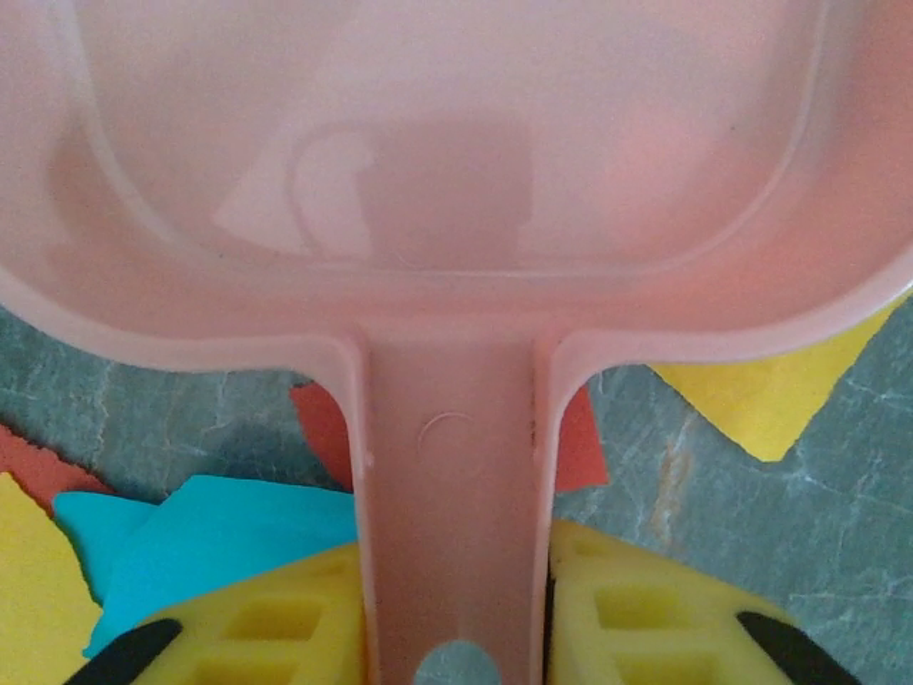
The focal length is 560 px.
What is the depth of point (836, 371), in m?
0.103
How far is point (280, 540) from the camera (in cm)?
10.7
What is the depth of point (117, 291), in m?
0.072
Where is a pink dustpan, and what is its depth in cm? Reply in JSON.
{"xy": [445, 210], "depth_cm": 9.2}
